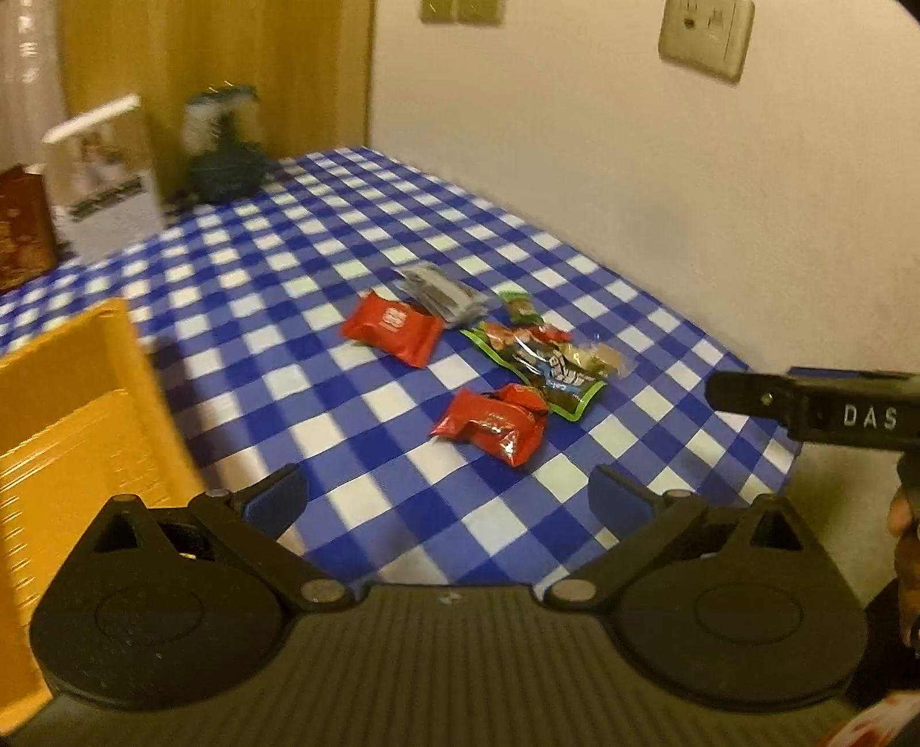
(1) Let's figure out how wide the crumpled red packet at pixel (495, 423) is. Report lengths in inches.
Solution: Approximately 2.4 inches.
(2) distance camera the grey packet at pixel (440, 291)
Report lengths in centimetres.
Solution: About 35.4 centimetres from the camera.
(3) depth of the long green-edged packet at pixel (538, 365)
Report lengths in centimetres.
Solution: Its depth is about 30.1 centimetres.
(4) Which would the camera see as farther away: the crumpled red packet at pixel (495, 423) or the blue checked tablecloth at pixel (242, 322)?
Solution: I think the blue checked tablecloth.
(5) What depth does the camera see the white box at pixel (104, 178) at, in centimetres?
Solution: The depth is 35.5 centimetres.
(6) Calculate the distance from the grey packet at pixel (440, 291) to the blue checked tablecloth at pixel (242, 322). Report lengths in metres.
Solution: Straight line: 0.173 metres.
